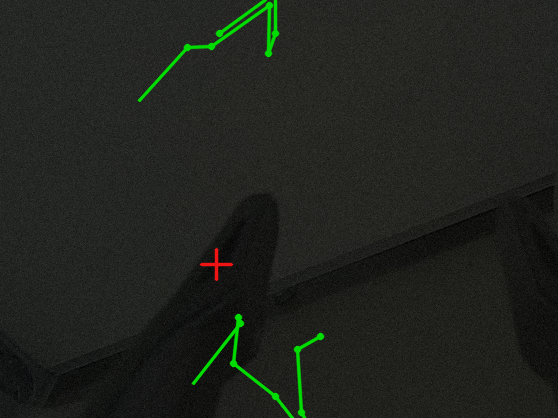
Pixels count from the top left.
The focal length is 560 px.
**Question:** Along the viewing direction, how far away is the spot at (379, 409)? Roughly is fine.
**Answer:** 26 inches

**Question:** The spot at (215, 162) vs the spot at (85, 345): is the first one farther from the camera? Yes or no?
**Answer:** no

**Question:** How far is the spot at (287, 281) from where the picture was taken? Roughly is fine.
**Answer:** 33 inches

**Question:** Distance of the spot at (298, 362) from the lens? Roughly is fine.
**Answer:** 31 inches

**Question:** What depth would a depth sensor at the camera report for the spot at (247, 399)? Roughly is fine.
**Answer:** 31 inches

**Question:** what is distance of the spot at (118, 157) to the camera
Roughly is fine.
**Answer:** 29 inches

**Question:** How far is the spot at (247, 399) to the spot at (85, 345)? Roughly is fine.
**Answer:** 11 inches

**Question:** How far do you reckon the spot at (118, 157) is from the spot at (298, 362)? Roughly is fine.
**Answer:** 14 inches

